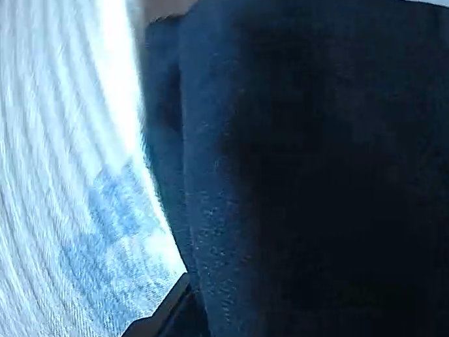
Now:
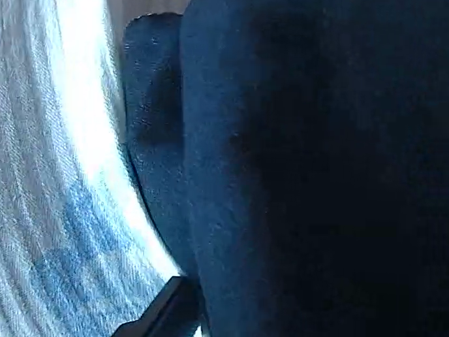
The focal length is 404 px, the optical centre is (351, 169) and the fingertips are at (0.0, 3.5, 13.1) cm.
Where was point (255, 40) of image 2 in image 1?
[247, 50]
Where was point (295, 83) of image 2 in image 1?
[286, 93]
